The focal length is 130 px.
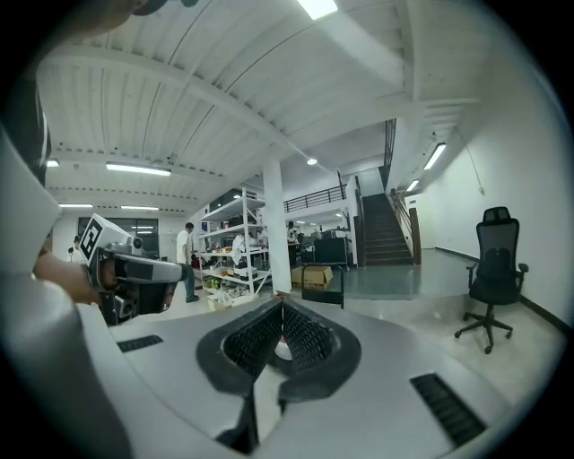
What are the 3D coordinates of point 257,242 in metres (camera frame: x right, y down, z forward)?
(-0.433, 0.152, 2.260)

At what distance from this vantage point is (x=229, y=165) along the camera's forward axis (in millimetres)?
2682

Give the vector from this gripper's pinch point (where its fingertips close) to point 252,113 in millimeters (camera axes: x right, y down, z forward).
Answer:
(-400, -1633, 1310)

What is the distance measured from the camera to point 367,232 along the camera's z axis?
13.318 feet

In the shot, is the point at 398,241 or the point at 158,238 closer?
the point at 398,241

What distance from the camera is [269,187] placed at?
2253 millimetres

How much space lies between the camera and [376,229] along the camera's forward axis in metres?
3.967

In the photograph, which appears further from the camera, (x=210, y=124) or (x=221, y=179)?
(x=221, y=179)

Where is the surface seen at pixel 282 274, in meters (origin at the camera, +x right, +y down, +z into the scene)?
(-0.024, 0.674, 2.159)

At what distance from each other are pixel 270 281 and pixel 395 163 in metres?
4.405

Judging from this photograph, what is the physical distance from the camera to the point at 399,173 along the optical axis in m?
3.050

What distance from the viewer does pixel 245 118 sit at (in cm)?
138.8

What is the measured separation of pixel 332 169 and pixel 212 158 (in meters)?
7.066

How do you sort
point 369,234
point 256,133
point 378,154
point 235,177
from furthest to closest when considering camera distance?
point 378,154, point 369,234, point 235,177, point 256,133

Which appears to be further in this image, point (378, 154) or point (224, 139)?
point (378, 154)

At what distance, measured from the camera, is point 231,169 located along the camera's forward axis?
287.3 centimetres

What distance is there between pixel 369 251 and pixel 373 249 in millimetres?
139

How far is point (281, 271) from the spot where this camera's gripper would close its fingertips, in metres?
2.120

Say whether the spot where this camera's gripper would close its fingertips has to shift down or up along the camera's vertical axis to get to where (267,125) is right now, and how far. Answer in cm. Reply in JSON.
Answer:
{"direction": "up", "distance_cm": 163.3}

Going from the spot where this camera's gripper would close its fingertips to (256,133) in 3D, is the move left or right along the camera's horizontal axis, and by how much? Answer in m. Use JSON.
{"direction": "left", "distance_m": 0.436}

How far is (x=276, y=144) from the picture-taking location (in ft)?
7.159

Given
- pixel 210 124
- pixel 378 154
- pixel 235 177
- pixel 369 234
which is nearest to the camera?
pixel 210 124

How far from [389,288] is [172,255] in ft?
22.490

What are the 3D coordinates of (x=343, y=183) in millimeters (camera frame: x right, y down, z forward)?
(3804, -3167, 7850)

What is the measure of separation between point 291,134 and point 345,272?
295.1 cm

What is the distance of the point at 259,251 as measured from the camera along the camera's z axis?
2.136m

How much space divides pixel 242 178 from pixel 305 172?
605.7cm
